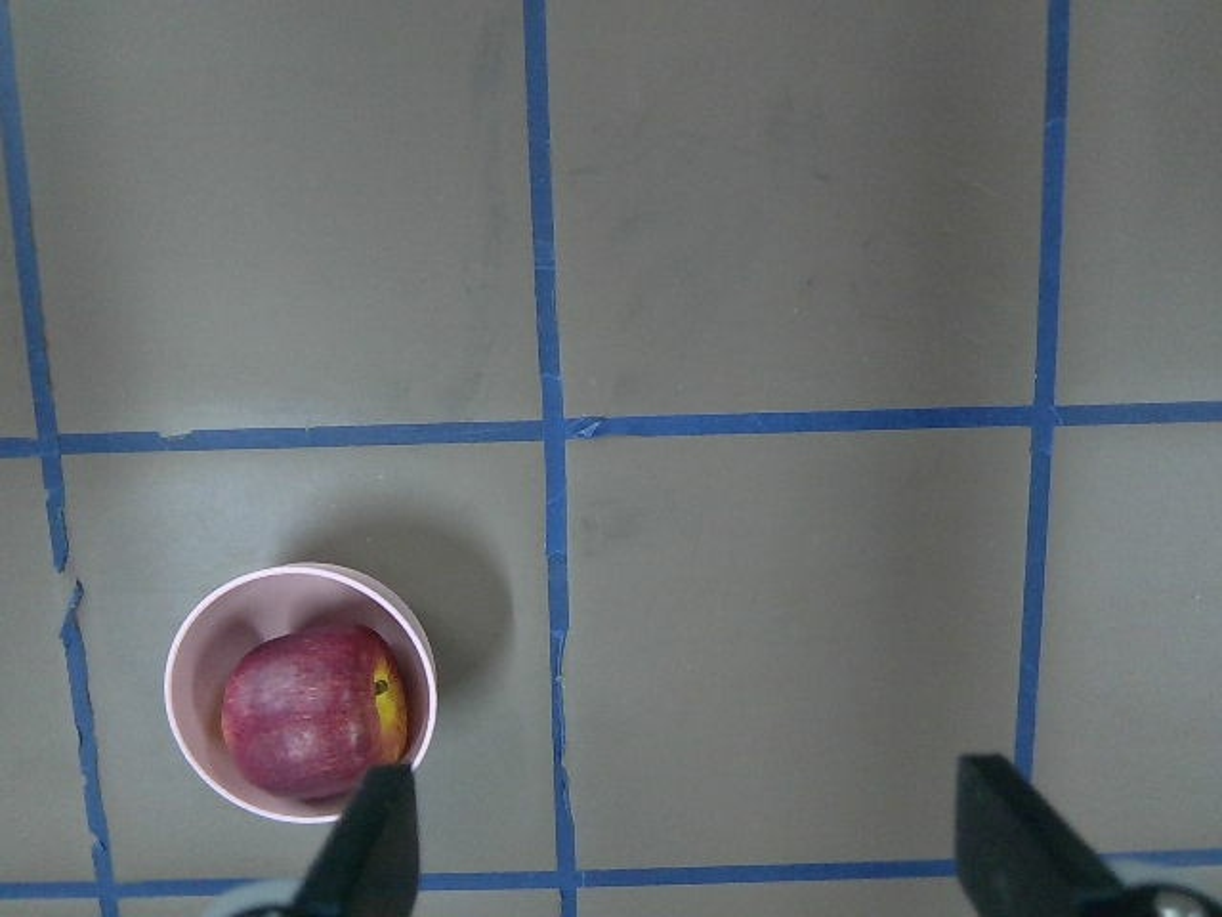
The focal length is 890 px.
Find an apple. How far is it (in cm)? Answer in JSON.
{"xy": [316, 702], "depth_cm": 37.1}
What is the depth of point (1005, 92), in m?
0.398
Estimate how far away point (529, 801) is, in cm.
45.3
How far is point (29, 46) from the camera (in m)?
0.392
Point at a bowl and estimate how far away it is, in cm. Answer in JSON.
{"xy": [270, 602], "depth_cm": 42.6}
